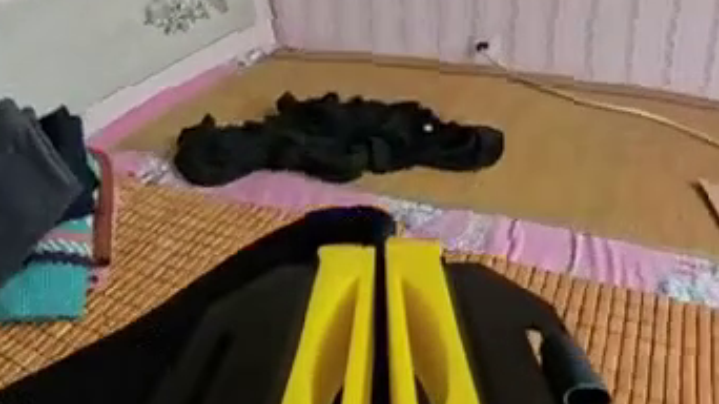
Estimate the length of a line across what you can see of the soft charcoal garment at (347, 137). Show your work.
True size ≈ 70.5 cm
Opposite edges: (177, 140), (501, 135)
Size in pixels = sqrt((501 - 177)^2 + (140 - 135)^2) = 324 px
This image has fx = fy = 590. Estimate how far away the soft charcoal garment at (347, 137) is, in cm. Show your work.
Distance from the camera = focal length * true size / size in pixels = 590 * 70.5 / 324 = 128.4 cm
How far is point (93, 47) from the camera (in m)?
1.301
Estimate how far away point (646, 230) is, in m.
0.987
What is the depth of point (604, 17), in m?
1.488
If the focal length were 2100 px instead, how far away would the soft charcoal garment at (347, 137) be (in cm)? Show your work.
Distance from the camera = focal length * true size / size in pixels = 2100 * 70.5 / 324 = 456.9 cm
